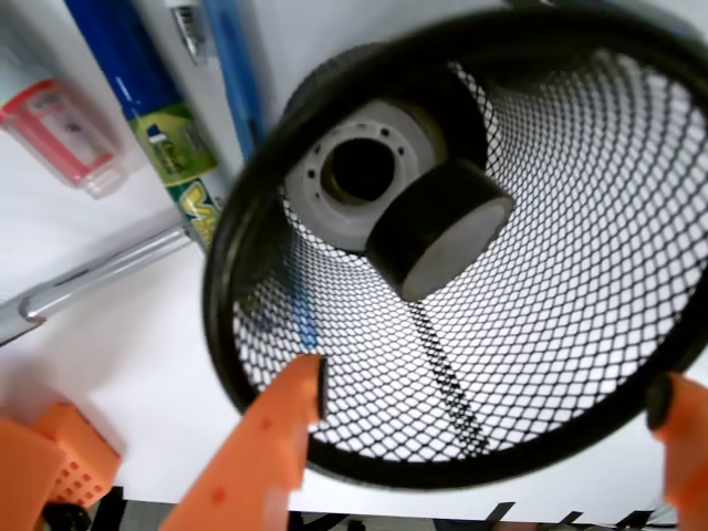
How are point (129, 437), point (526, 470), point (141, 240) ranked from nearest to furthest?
point (526, 470), point (141, 240), point (129, 437)

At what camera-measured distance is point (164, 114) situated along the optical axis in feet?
0.38

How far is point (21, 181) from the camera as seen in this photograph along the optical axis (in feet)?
0.44

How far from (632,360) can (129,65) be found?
153 mm

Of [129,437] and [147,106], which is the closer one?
[147,106]

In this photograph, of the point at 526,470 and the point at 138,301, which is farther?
the point at 138,301

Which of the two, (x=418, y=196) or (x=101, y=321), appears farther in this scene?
(x=101, y=321)

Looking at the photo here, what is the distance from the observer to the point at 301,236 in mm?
149

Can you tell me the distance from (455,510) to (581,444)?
0.27 metres

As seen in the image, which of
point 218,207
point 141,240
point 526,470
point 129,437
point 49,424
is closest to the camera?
point 526,470

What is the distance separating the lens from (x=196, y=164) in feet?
0.40

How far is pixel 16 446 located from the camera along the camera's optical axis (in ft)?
0.56

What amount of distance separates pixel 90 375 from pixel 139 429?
0.04 m

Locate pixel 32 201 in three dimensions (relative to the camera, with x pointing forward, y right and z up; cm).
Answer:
(13.9, -12.3, 2.6)

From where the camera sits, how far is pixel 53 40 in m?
0.12

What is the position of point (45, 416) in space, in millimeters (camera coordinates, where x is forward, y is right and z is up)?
(188, -161, -72)

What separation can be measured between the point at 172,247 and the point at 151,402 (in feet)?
0.33

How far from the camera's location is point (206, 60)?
122 mm

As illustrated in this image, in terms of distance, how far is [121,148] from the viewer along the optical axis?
0.13 meters

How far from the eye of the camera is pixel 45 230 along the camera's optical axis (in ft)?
0.47

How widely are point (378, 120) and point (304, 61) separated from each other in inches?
1.78

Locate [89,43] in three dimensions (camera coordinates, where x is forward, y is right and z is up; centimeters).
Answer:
(10.7, -8.0, 6.6)

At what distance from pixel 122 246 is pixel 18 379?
0.327 feet
